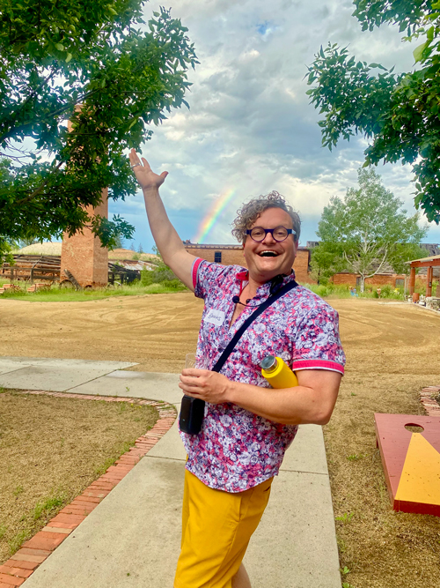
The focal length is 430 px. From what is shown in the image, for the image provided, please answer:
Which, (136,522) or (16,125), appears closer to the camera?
(136,522)

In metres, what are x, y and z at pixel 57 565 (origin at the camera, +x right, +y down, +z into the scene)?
(-0.95, 1.58, 2.49)

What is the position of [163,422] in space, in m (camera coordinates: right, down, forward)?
(-0.67, 1.52, 5.07)

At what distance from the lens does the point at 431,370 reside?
8.91m

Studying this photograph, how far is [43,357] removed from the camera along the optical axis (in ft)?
29.9

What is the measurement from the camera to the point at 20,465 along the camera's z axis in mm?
3855

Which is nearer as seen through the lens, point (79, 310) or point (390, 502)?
point (390, 502)

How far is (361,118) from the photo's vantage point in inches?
191

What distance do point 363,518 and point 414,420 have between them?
1.51 metres

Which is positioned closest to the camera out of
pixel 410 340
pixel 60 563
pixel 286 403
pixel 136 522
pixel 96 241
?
pixel 286 403

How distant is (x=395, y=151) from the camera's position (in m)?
4.55

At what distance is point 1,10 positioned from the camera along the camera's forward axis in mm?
3174

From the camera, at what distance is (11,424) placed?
4852mm

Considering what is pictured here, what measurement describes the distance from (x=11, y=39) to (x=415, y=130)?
150 inches

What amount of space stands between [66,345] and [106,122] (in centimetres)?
781

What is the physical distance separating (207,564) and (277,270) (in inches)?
43.8

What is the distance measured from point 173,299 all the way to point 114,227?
2076cm

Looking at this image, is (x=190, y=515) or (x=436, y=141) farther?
(x=436, y=141)

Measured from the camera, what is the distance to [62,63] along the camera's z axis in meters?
4.01

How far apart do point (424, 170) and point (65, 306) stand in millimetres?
19364

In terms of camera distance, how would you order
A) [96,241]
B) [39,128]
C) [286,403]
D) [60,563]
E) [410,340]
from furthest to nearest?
[96,241]
[410,340]
[39,128]
[60,563]
[286,403]

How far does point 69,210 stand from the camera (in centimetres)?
523

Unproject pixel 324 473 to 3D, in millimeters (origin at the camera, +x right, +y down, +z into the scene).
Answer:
(936, 1612, 3842)
